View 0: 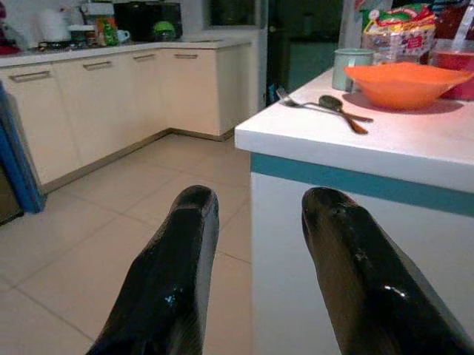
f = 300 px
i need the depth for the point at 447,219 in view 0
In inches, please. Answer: 14.5 inches
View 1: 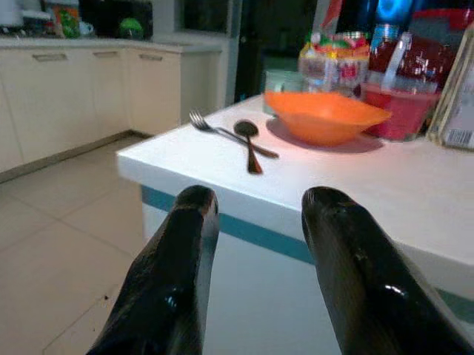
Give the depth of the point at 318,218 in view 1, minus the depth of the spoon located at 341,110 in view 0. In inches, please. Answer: -16.1 inches
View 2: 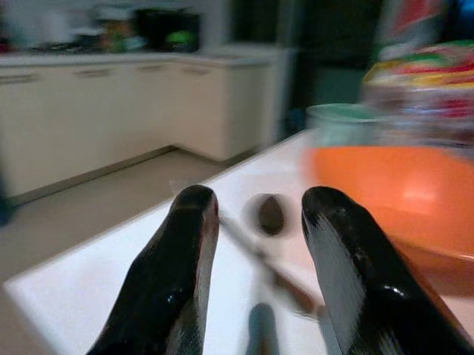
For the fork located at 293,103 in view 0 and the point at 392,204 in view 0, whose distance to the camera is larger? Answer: the fork located at 293,103 in view 0
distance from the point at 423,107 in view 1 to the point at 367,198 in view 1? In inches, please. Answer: 10.6 inches
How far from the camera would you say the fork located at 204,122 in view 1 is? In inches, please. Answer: 19.9 inches
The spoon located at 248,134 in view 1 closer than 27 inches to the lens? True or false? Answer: true
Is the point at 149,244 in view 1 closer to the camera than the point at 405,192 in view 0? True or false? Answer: true
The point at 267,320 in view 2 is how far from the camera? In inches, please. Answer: 7.5 inches
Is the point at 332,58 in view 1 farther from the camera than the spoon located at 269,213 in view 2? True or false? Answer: true
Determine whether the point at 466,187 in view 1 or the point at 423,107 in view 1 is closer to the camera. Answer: the point at 466,187 in view 1
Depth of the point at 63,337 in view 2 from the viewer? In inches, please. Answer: 7.0 inches
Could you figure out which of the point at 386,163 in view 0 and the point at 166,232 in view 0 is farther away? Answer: the point at 386,163 in view 0
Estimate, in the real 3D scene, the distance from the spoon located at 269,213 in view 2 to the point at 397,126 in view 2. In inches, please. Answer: 10.1 inches
